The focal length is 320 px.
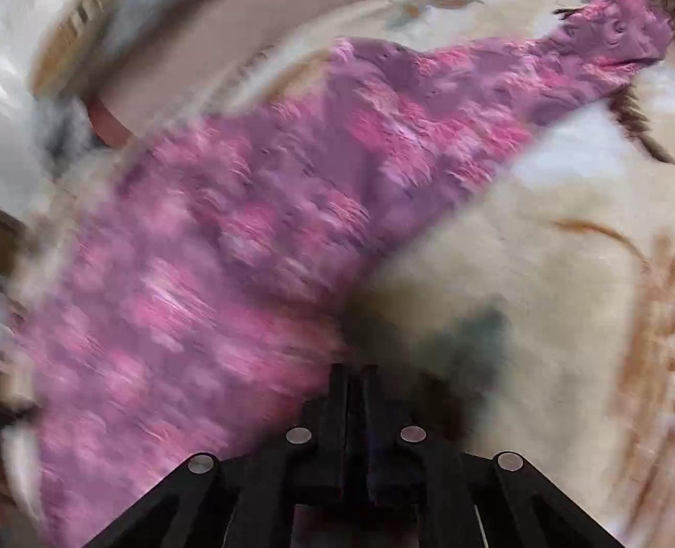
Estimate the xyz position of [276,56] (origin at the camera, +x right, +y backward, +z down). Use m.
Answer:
(-0.077, -0.325, -0.271)

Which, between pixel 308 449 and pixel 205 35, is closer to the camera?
pixel 308 449

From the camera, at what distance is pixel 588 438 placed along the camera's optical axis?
3.19 inches

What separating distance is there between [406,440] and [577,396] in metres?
0.08

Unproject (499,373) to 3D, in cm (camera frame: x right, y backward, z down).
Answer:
(6.3, -10.9, 3.9)

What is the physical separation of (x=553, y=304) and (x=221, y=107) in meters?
0.37

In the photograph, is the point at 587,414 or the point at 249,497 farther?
the point at 587,414

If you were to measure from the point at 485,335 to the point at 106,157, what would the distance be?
0.64m

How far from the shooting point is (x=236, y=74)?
351mm

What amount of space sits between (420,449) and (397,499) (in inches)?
0.55

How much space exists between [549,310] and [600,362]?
3.2 centimetres

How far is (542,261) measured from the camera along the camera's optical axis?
0.12 metres

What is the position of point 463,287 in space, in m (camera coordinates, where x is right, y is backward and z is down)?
(0.054, -0.129, 0.006)

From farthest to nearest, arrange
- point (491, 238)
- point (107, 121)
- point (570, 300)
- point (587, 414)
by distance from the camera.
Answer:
point (107, 121)
point (491, 238)
point (570, 300)
point (587, 414)

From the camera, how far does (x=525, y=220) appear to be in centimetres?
12.8

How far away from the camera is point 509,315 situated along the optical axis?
0.381 ft

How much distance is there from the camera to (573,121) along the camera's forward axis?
13.2 cm

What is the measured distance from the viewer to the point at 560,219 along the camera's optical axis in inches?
4.70

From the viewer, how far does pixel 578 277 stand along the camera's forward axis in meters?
0.11

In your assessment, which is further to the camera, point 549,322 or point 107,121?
point 107,121

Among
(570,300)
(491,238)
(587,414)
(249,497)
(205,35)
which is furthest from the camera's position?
(205,35)

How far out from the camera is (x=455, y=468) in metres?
0.06

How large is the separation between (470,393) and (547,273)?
6.0 centimetres
